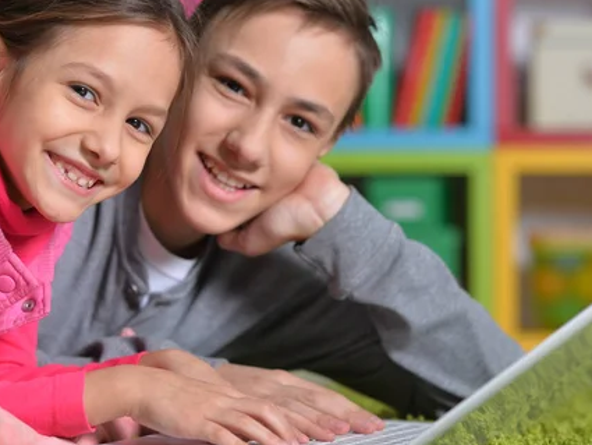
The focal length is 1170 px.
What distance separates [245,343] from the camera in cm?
144

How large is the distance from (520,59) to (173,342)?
70.3 inches

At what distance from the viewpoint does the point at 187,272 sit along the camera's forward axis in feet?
4.53

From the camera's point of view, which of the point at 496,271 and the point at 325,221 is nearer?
the point at 325,221

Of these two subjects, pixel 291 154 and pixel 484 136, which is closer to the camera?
pixel 291 154

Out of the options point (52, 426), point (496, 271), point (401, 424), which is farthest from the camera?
point (496, 271)

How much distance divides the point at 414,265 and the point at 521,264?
5.40 feet

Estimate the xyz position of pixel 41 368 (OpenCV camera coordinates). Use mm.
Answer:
(-246, 141, 1124)

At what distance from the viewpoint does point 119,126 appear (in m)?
1.04

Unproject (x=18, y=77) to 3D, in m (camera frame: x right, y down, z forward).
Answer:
(-0.25, -0.13, 1.05)

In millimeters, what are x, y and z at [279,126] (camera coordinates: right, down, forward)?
(-19, -106, 1291)

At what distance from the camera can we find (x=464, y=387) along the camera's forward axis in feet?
4.46

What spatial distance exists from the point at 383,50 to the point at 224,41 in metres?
1.19

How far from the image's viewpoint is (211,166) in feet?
4.25

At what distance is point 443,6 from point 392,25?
0.19 meters

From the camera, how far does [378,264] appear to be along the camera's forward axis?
1.30 meters

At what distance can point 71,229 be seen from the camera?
125 centimetres

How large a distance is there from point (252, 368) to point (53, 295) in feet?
0.92

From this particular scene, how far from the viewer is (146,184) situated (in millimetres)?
1366

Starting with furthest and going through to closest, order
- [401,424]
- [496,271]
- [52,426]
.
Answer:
[496,271], [401,424], [52,426]

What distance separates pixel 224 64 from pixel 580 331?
0.61 meters

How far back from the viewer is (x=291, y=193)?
132 centimetres

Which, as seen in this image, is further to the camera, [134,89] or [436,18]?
[436,18]
